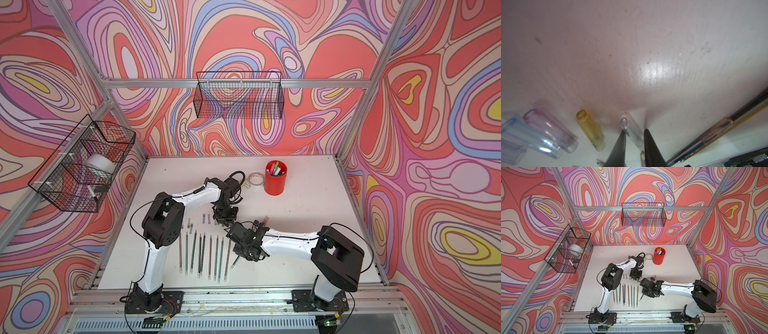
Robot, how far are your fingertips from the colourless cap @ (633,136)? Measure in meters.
Around 0.009 meters

